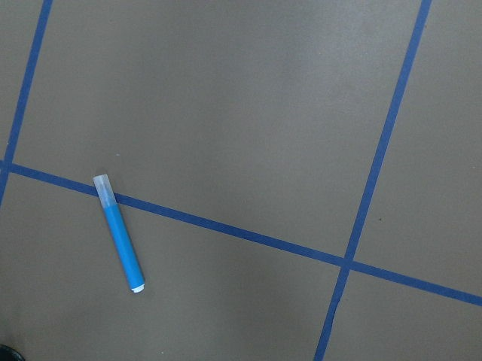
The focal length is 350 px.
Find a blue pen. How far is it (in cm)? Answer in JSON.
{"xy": [101, 180], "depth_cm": 37.7}
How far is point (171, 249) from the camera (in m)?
0.387
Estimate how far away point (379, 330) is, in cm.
38.4
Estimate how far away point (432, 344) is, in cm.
38.3
